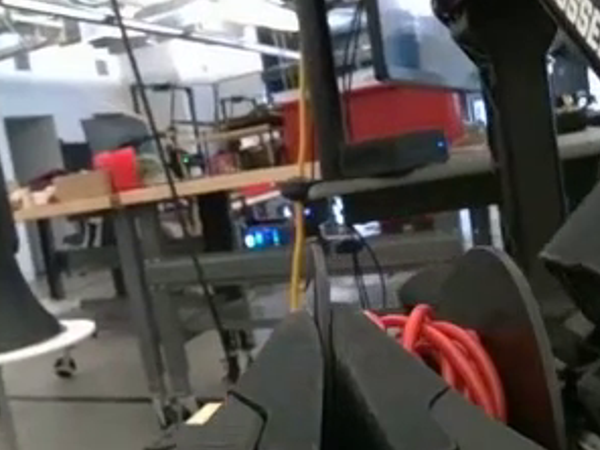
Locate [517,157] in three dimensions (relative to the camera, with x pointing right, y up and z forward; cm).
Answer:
(15.4, 4.8, 47.6)

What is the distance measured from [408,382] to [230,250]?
2821 millimetres

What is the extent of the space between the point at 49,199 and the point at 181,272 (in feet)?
2.10

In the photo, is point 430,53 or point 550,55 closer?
point 550,55

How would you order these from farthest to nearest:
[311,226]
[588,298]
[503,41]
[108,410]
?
[108,410]
[311,226]
[503,41]
[588,298]

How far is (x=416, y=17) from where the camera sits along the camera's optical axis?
0.93 m

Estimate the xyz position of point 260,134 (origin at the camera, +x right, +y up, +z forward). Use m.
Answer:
(-0.142, 0.318, 2.314)

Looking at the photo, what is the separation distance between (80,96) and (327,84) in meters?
4.84

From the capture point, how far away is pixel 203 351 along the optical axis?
292.6cm

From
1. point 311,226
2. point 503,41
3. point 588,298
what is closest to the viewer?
point 588,298

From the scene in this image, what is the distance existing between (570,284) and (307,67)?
2.771ft

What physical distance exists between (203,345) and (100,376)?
2.913 ft

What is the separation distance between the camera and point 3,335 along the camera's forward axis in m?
1.71

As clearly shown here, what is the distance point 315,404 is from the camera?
0.07 meters

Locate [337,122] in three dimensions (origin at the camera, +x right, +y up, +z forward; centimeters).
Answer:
(5.4, 15.2, 98.0)

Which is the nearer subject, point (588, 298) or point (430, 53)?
point (588, 298)

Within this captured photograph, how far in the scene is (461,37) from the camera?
473 mm

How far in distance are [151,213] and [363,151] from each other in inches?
68.73

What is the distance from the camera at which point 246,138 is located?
2.48 metres

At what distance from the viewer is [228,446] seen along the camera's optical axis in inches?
2.37

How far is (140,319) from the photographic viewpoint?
2.57 m

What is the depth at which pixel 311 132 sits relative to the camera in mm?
1041

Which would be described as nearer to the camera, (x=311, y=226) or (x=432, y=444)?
(x=432, y=444)
